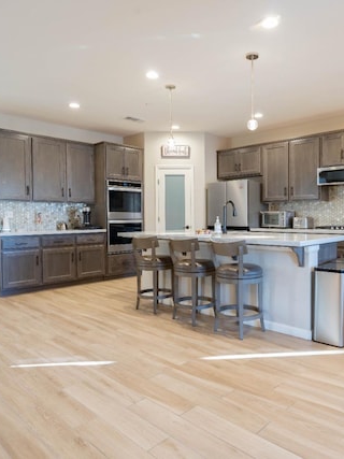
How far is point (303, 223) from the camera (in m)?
5.93
